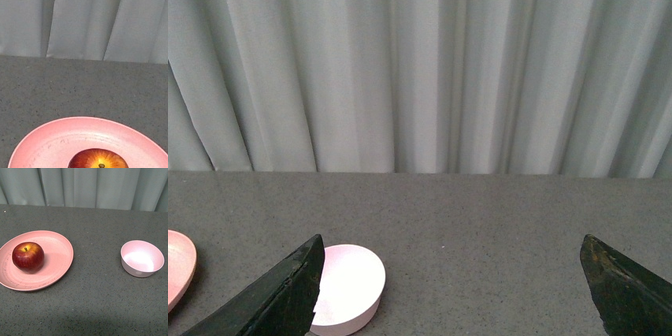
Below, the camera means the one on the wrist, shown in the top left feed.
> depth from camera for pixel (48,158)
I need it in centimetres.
~45.2 cm
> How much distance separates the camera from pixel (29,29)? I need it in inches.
~26.0 in
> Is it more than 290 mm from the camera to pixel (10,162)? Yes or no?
Yes
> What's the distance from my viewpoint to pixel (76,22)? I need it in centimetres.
~66.4 cm
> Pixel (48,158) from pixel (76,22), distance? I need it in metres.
~0.316 m
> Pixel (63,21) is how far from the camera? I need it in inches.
~25.8 in
